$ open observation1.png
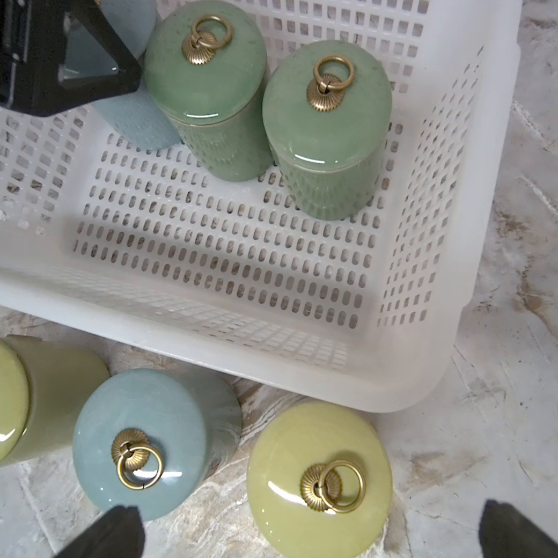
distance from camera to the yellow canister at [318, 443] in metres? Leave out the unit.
0.192
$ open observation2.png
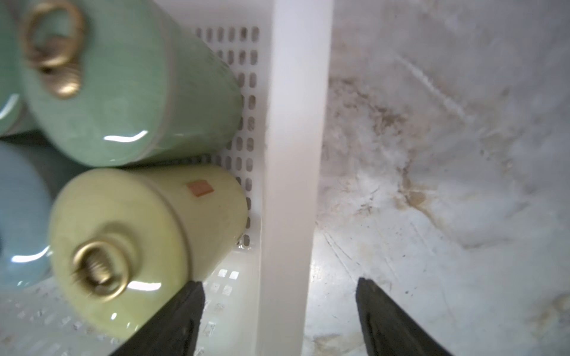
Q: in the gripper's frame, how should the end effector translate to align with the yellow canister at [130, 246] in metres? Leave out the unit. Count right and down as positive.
(-0.062, -0.028)
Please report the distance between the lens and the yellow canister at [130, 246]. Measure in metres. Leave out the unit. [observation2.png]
0.082
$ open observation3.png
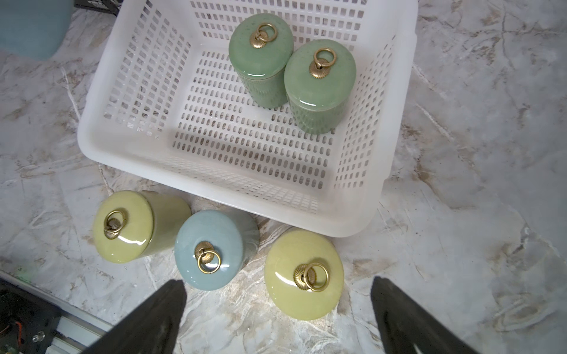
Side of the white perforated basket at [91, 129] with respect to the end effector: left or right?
left
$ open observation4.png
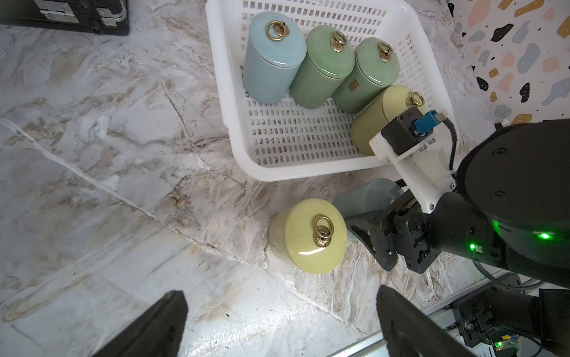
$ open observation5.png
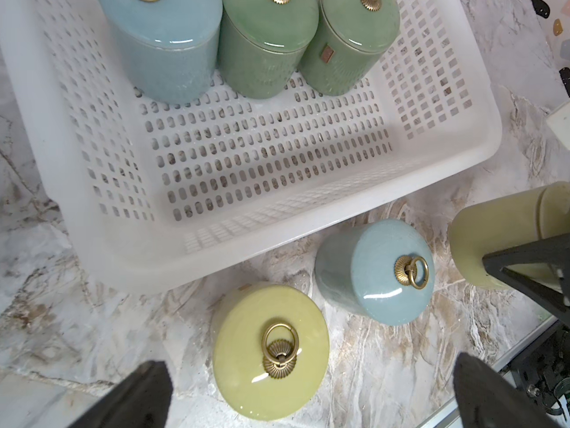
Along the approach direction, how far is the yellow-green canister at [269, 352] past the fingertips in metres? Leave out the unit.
0.062
